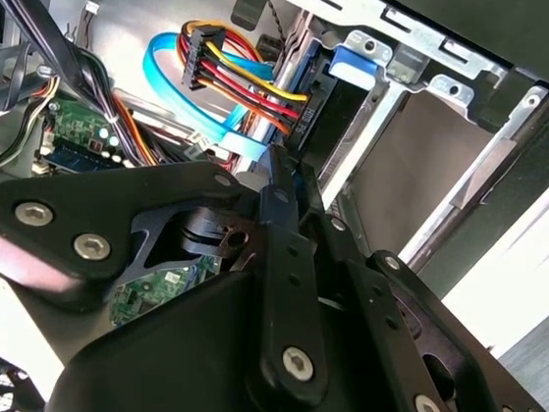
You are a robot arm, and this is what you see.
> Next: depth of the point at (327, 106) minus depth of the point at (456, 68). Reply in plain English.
Seen from the camera, the point at (327, 106) lies further off than the point at (456, 68) by about 0.023 meters.
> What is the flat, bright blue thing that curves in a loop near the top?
A ribbon-like cable
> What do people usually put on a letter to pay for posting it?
A postage stamp
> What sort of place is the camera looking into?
It is looking inside an open computer case with wiring and circuit boards.
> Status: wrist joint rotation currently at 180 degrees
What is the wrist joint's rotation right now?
180 degrees
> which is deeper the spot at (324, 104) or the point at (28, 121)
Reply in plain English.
Between the spot at (324, 104) and the point at (28, 121), the more distant from the lens is the point at (28, 121).
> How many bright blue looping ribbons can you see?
One
